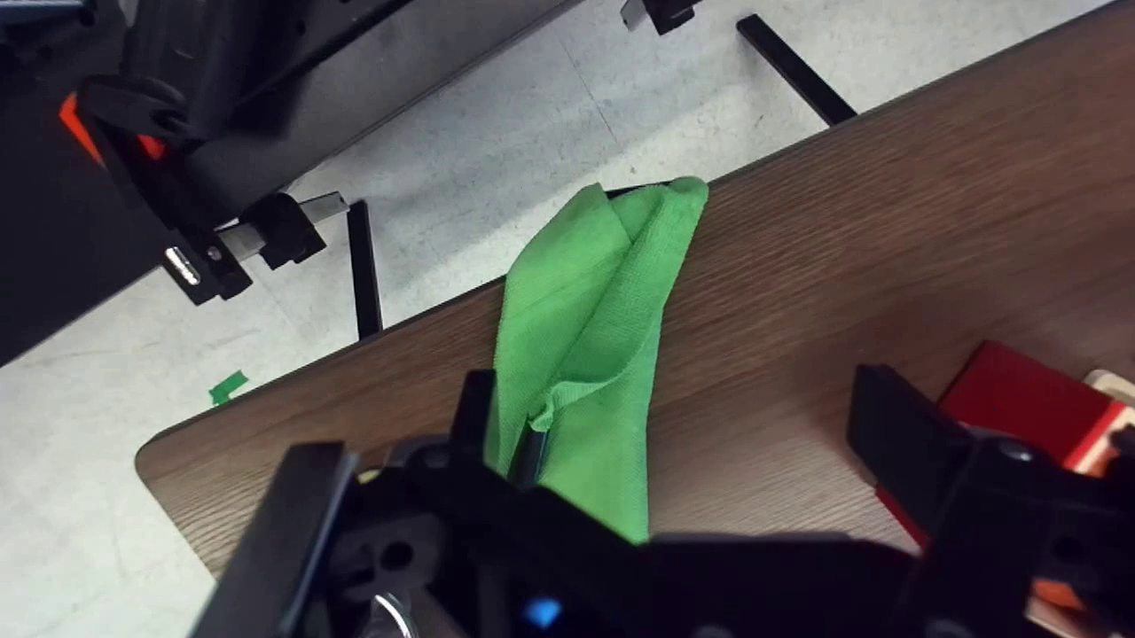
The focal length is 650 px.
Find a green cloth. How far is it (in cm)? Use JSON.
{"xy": [592, 273], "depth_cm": 33.4}
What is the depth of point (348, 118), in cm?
32.0
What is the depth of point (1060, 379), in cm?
30.7
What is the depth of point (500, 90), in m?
0.95
